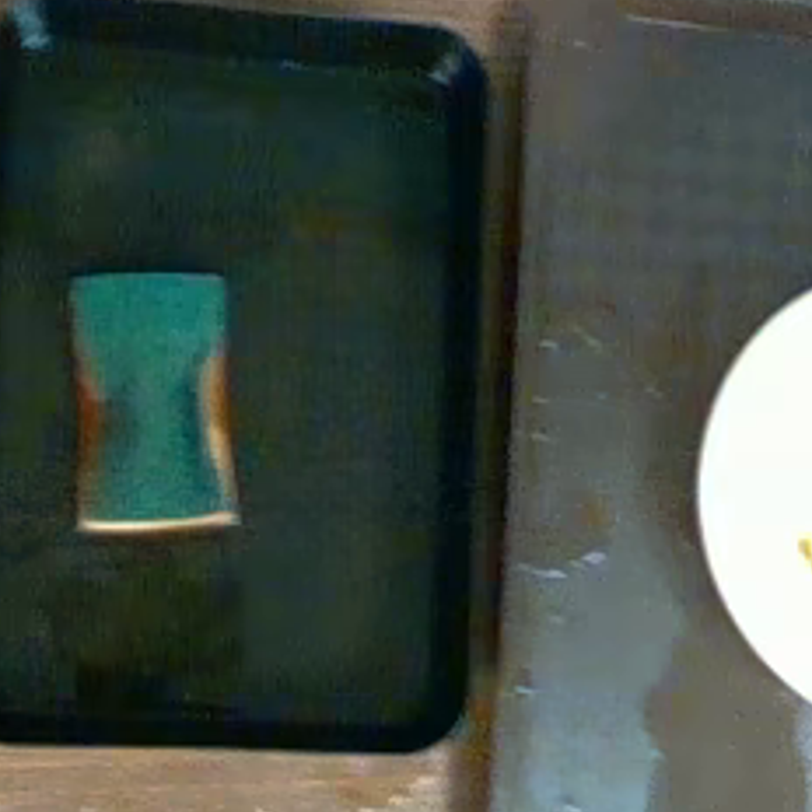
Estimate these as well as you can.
**Question:** Set down on a tray, which would leave less free space on it, the green sponge seen at [145, 316] or the black tray seen at [236, 145]?
**Answer:** The black tray.

**Question:** Is the green sponge seen at [145, 316] less likely than the black tray seen at [236, 145] to fit entirely within the robot hand?
**Answer:** No.

